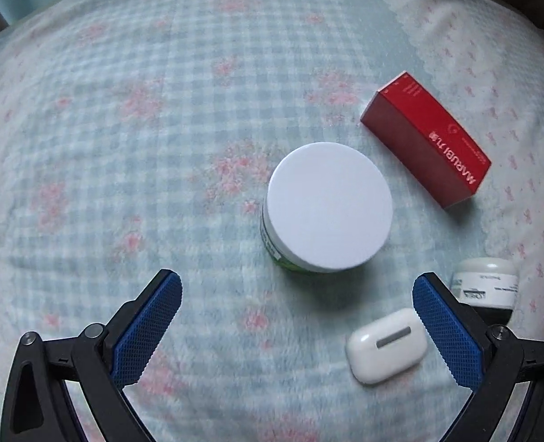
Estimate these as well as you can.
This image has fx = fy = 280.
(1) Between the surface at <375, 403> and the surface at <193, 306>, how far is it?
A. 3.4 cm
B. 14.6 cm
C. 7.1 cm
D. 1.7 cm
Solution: B
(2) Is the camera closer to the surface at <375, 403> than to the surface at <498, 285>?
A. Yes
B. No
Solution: B
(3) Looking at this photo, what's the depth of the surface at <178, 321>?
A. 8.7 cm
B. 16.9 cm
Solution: B
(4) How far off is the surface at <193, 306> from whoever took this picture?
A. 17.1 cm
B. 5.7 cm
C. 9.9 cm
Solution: A
